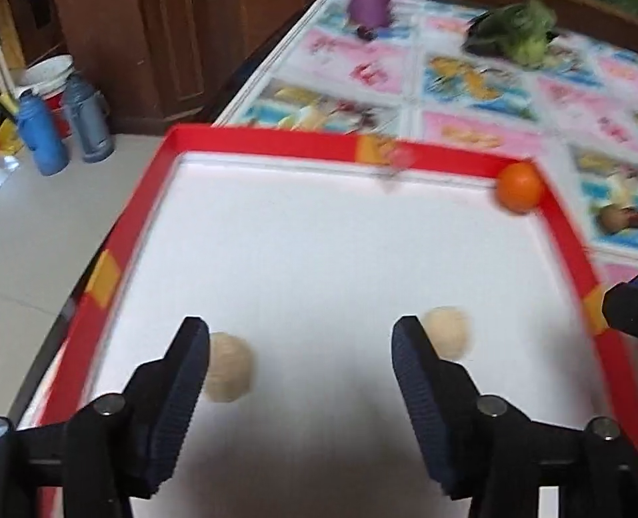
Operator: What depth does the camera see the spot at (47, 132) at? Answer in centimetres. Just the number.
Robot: 128.1
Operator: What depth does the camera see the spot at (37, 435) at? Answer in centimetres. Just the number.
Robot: 6.6
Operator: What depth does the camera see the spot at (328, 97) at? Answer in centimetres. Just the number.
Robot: 35.5
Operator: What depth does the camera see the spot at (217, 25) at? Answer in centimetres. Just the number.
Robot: 129.9
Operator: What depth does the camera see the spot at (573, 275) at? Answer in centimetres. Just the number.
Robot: 21.8
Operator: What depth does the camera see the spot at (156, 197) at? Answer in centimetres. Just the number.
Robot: 24.0
